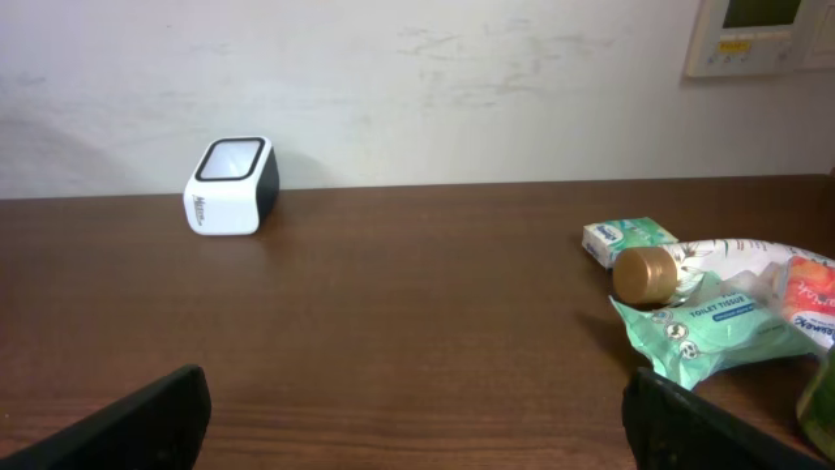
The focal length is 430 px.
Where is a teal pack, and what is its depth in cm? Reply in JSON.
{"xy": [718, 334], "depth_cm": 28.0}
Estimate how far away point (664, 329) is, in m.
0.285
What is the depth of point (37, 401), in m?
0.311
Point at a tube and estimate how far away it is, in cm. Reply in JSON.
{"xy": [659, 272], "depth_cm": 33.6}
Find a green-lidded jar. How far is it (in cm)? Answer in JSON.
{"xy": [810, 415], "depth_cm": 25.5}
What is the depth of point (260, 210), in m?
0.518
